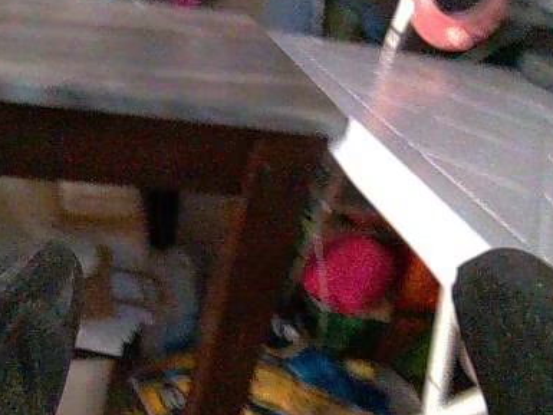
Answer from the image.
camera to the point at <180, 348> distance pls ~97.8 cm
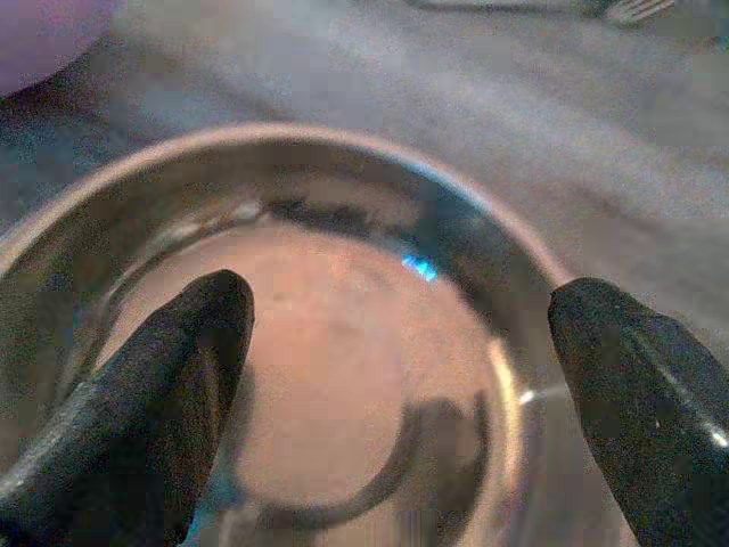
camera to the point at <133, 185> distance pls ~12.6 cm
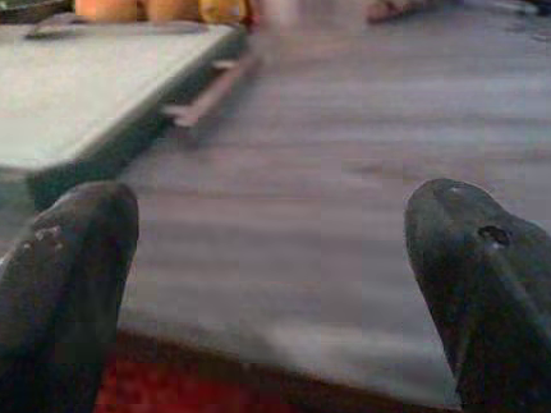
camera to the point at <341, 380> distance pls ~18.2 cm
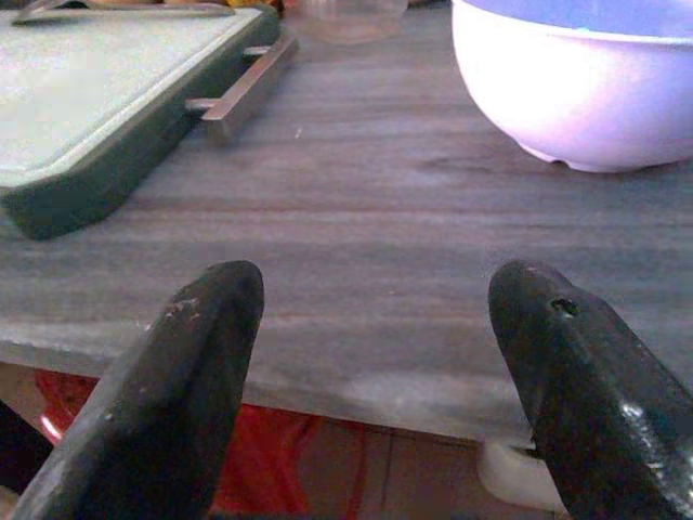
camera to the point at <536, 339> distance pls ~7.9 cm
